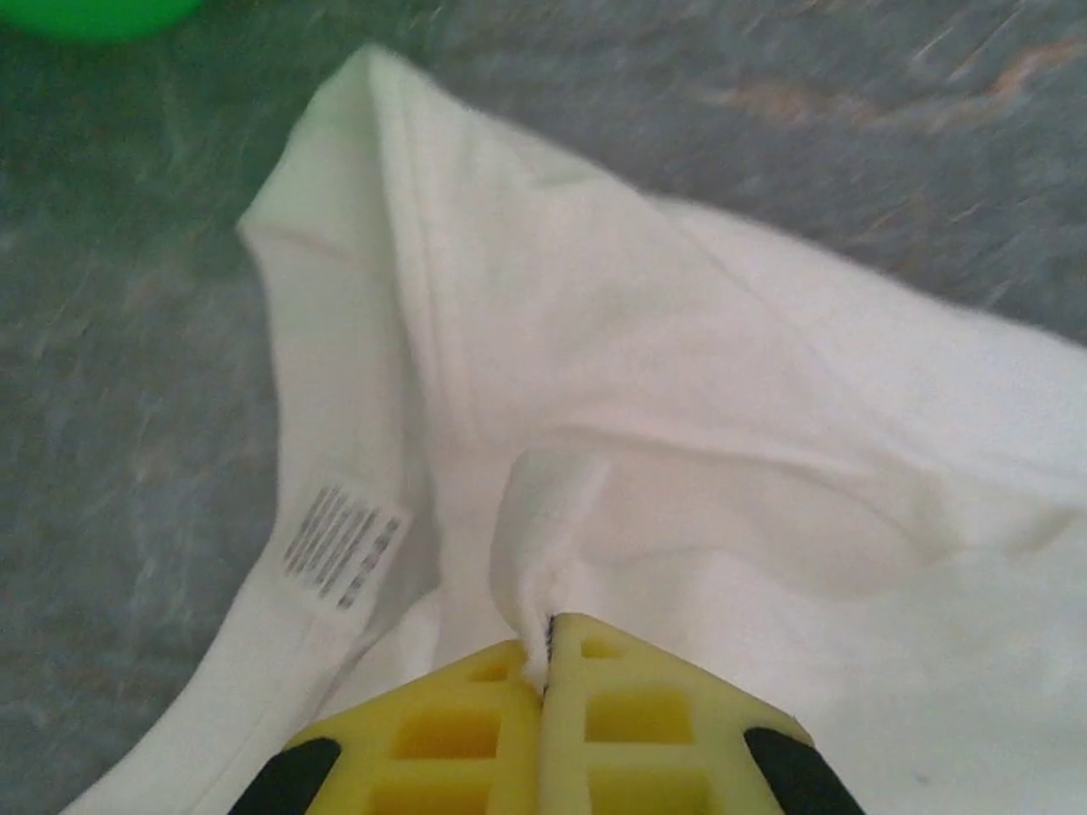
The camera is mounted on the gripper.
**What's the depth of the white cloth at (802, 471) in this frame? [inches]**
That's 6.9 in.

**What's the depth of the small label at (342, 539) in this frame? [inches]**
That's 6.3 in.

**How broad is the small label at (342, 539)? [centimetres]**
I'd put it at 2.5 cm.

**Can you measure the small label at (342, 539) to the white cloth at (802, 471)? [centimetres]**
It comes to 11.9 cm.

